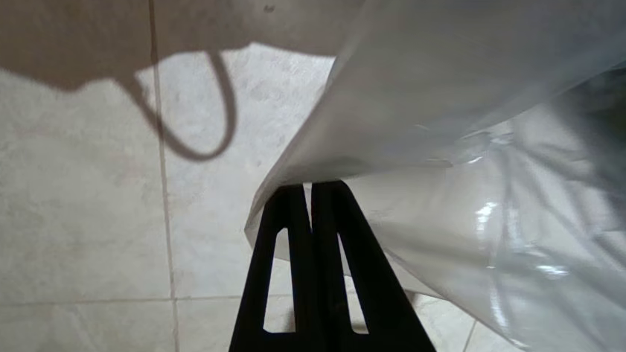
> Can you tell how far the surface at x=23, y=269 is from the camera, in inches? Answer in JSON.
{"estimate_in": 15.4}
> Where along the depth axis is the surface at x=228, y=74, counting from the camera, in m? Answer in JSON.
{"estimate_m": 0.358}
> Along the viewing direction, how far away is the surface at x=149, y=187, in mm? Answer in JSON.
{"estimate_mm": 383}
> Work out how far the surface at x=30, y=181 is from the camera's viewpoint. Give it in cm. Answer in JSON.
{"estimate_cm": 35.8}
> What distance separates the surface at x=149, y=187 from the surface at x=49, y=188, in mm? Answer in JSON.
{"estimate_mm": 78}
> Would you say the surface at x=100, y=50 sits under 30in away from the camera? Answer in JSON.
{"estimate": true}
